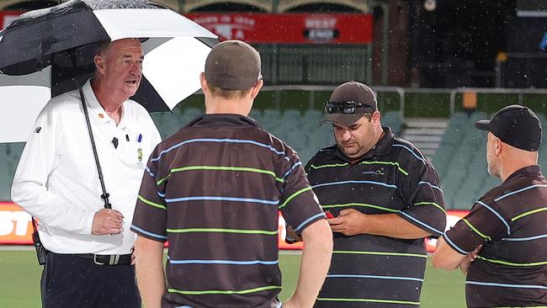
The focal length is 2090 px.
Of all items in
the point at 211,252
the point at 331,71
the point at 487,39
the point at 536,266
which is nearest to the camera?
the point at 211,252

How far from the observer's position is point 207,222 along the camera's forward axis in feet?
21.4

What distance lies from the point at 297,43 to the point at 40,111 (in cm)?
3423

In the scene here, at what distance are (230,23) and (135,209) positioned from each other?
1464 inches

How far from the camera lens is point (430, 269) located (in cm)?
2228

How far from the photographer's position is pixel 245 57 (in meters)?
6.59

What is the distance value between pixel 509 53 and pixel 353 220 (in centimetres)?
3889

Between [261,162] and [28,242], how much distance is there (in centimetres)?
1926

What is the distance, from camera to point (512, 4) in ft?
171

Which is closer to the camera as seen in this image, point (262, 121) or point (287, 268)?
point (287, 268)

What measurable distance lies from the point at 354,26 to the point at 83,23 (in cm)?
3485

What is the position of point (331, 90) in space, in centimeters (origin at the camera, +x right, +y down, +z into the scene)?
(99, -107, 3519)

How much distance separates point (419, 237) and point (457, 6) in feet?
146

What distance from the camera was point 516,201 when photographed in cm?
844

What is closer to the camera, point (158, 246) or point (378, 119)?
point (158, 246)

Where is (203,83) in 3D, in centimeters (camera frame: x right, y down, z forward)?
(-23, -23, 677)

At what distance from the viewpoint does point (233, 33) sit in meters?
43.7

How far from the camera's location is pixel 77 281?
9.05 m

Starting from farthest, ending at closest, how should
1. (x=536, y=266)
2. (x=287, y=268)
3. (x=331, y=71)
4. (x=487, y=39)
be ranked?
1. (x=487, y=39)
2. (x=331, y=71)
3. (x=287, y=268)
4. (x=536, y=266)

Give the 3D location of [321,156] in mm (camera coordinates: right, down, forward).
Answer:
(220, 10, 9672)

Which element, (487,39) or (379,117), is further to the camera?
(487,39)

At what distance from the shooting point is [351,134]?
30.5 ft

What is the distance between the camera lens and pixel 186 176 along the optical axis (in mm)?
6504
